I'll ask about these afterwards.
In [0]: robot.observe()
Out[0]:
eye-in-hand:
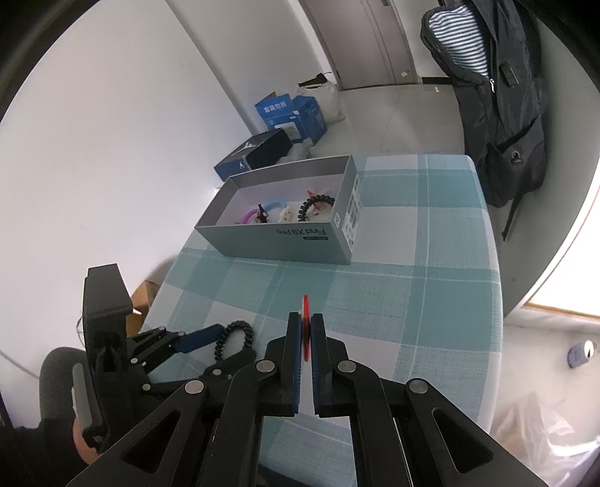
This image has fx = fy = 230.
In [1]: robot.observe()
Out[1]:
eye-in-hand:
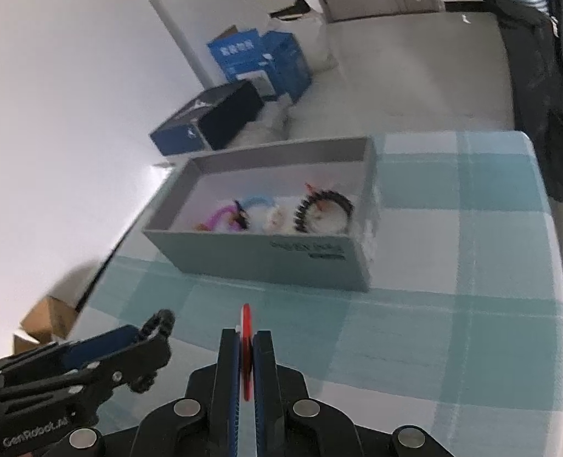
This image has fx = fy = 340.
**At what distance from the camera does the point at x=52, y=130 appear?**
The depth is 0.824 metres.

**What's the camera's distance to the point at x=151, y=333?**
Around 0.196 metres.

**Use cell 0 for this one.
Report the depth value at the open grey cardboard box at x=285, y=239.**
I'd estimate 0.216 metres.

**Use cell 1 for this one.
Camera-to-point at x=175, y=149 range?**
Somewhere near 1.101 metres.

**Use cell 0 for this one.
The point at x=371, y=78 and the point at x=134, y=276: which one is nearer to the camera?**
The point at x=134, y=276 is nearer the lens.

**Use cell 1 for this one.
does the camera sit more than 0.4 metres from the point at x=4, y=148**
Yes.

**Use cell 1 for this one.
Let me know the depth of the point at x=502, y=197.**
Its depth is about 0.229 metres.

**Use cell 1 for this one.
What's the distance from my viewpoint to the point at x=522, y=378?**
The depth is 0.145 metres.

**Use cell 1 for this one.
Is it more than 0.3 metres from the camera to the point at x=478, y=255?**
No.

